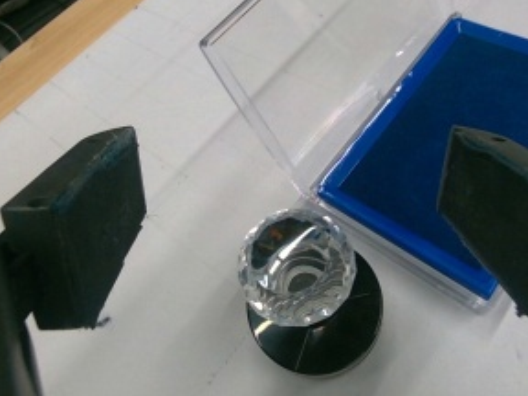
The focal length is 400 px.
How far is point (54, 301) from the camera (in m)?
0.072
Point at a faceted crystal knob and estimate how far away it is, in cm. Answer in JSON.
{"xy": [296, 257], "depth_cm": 11.6}
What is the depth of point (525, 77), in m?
0.194
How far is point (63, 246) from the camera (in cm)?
6.9
